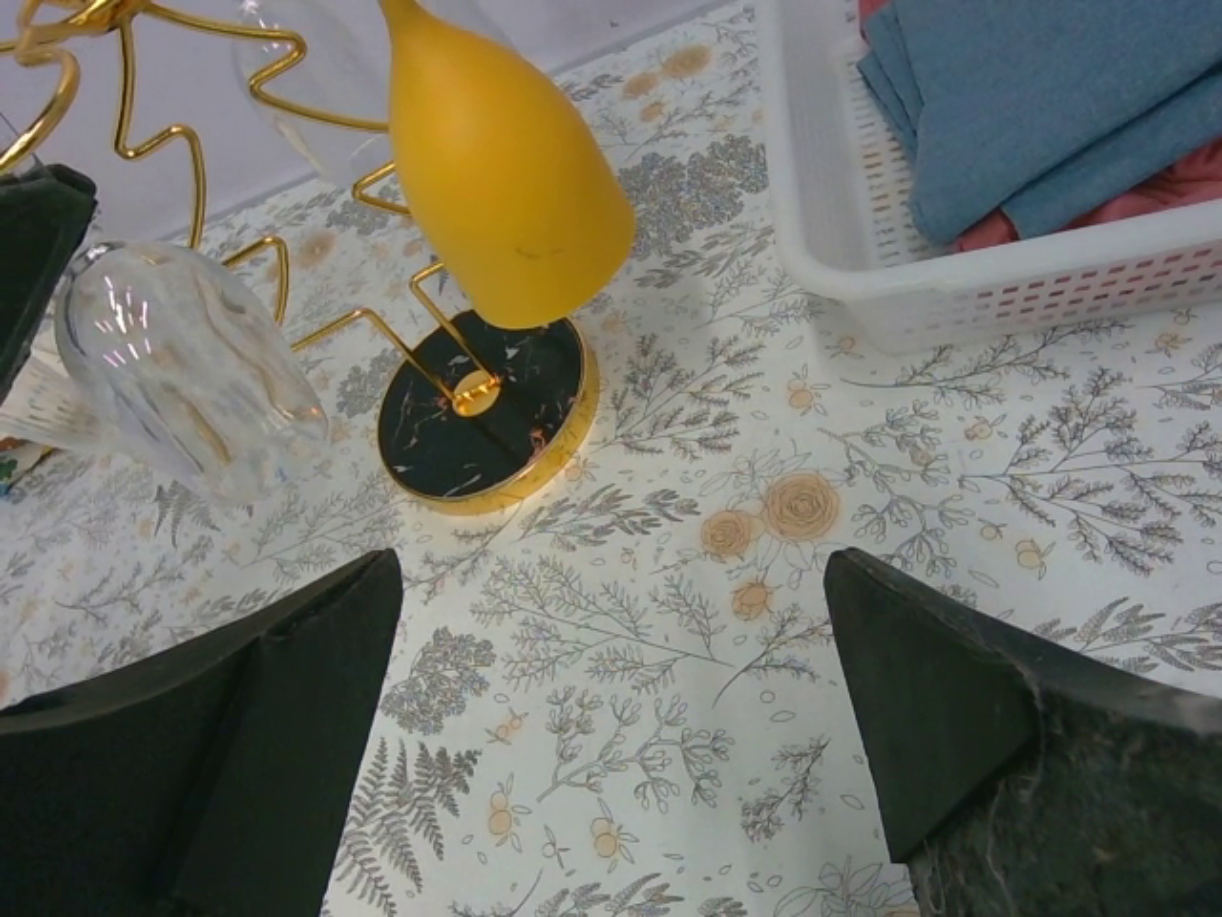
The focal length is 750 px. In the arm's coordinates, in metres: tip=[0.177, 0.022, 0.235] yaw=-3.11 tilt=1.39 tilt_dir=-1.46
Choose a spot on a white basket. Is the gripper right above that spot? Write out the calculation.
White basket: pixel (982, 287)
Where the gripper would land: (805, 737)
Error right in the picture ≈ 0.103 m
Error up in the picture ≈ 0.150 m
Picture right, in the arm's axes = (cos(yaw), sin(yaw)) = (cos(-3.11), sin(-3.11)) = (-1.000, -0.032)
Picture up, in the arm's axes = (-sin(yaw), cos(yaw)) = (0.032, -1.000)
Move = error right × picture right + error up × picture up = 0.103 × (-1.000, -0.032) + 0.150 × (0.032, -1.000) = (-0.098, -0.153) m
Goal = tip + move = (0.177, 0.022) + (-0.098, -0.153) = (0.079, -0.131) m
Distance to move = √((-0.098)² + (-0.153)²) = 0.182 m
Lined up (within 0.02 m)? 0.182 ≥ 0.02, so no
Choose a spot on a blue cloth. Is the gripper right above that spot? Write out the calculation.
Blue cloth: pixel (1037, 106)
Where the gripper would land: (805, 737)
Error right in the picture ≈ 0.147 m
Error up in the picture ≈ 0.247 m
Picture right, in the arm's axes = (cos(yaw), sin(yaw)) = (cos(-3.11), sin(-3.11)) = (-1.000, -0.032)
Picture up, in the arm's axes = (-sin(yaw), cos(yaw)) = (0.032, -1.000)
Move = error right × picture right + error up × picture up = 0.147 × (-1.000, -0.032) + 0.247 × (0.032, -1.000) = (-0.139, -0.252) m
Goal = tip + move = (0.177, 0.022) + (-0.139, -0.252) = (0.038, -0.230) m
Distance to move = √((-0.139)² + (-0.252)²) = 0.288 m
Lined up (within 0.02 m)? 0.288 ≥ 0.02, so no
